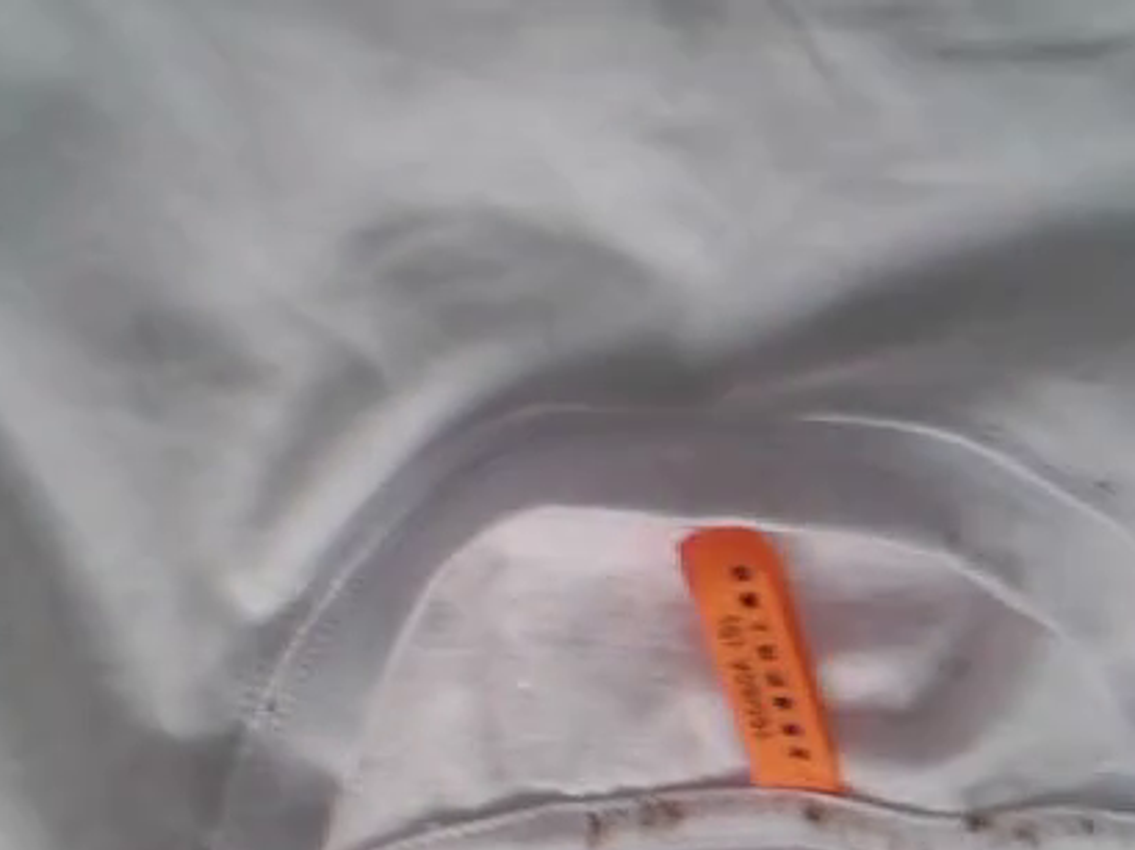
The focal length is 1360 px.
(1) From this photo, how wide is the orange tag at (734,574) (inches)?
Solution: 0.6 inches
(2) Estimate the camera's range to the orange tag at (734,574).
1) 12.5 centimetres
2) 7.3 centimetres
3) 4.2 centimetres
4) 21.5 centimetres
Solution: 4)
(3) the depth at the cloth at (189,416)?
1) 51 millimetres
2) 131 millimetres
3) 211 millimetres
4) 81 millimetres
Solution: 3)
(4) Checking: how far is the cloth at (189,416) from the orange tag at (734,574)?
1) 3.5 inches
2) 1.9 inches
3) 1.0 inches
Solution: 1)
